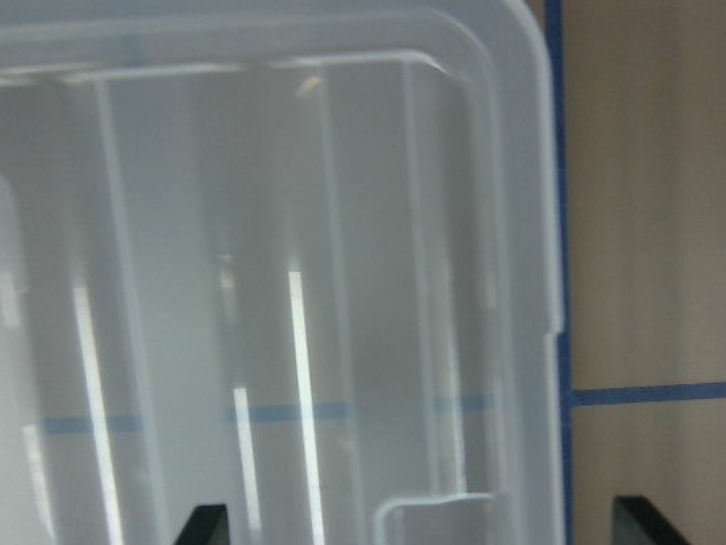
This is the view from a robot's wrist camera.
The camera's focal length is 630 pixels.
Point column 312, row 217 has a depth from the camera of 0.366 metres.
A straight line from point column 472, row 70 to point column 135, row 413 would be 0.282 metres long.
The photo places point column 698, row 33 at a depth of 0.355 metres.
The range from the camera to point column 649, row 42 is 0.355 metres.
